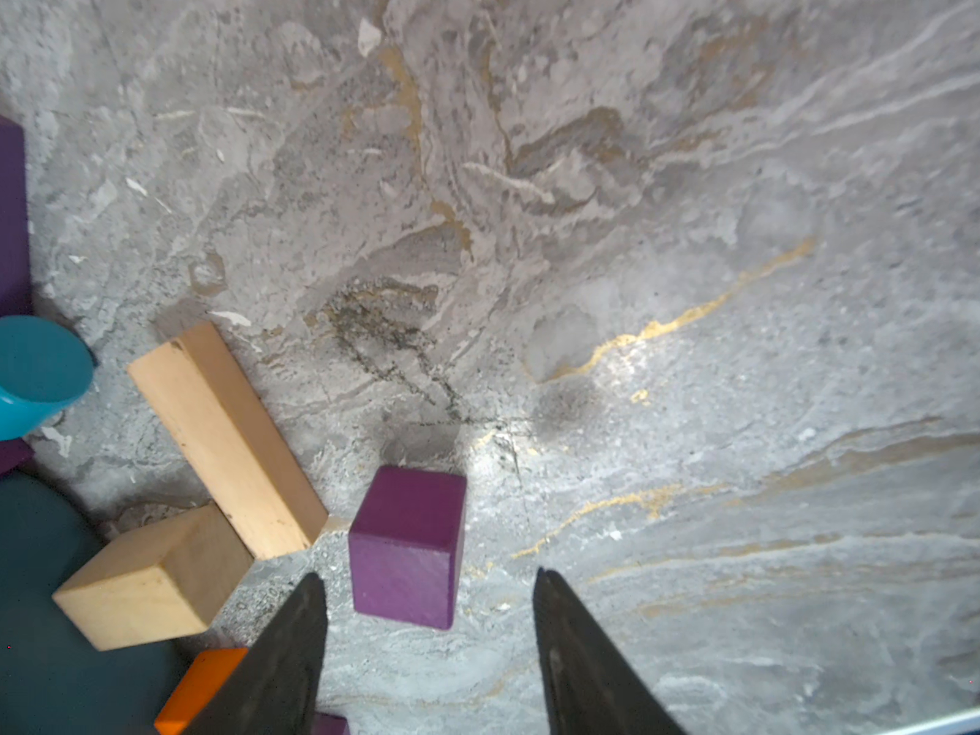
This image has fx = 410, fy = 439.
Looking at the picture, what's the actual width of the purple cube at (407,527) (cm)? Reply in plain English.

Around 3.0 cm across.

